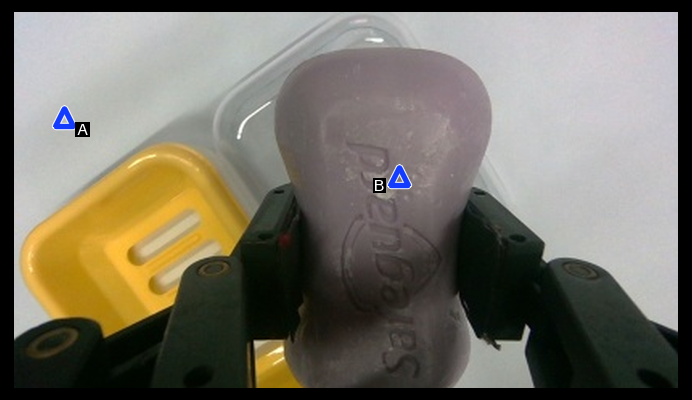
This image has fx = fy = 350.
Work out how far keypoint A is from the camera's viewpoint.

168 mm.

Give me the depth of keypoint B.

69 mm.

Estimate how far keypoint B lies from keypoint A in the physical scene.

181 mm.

